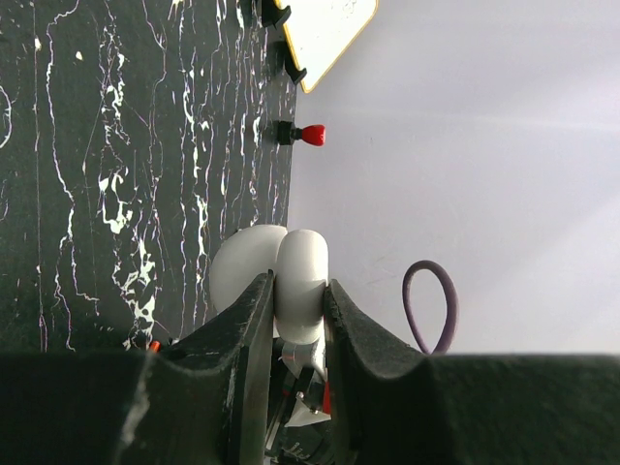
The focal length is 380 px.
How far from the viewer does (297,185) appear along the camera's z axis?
0.80 meters

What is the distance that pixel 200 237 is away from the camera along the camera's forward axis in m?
0.39

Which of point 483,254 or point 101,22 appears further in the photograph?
point 483,254

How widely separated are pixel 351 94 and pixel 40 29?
0.64 metres

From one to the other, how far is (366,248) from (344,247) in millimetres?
46

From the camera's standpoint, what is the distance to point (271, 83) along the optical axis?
0.57m

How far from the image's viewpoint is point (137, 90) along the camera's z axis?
0.854 ft

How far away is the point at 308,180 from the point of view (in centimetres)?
79.5

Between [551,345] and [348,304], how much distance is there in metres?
0.81

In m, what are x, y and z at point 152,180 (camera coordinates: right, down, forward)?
(-0.116, -0.042, 0.292)

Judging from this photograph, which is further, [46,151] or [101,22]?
[101,22]

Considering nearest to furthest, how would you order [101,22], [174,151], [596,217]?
[101,22]
[174,151]
[596,217]

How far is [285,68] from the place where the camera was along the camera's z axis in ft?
2.07

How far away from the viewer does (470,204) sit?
2.426ft

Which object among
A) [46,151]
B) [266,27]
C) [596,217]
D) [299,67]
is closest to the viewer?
[46,151]

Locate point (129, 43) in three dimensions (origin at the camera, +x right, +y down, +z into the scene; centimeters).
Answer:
(-11.4, -12.7, 24.7)

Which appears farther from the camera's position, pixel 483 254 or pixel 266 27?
pixel 483 254

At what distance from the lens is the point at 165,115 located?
30.0cm

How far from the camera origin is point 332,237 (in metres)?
0.80

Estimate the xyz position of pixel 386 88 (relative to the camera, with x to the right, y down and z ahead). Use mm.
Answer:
(163, -288, 743)

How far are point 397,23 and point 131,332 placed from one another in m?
0.72

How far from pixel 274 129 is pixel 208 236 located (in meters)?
0.28

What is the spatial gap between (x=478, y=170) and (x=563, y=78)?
214 mm
